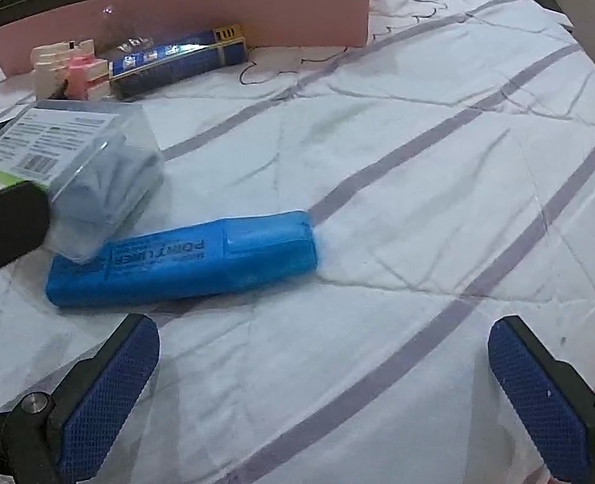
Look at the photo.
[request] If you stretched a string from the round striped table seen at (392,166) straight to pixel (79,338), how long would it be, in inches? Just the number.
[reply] 5.4
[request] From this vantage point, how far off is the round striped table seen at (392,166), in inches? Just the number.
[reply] 6.1
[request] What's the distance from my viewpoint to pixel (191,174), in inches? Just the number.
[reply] 6.4
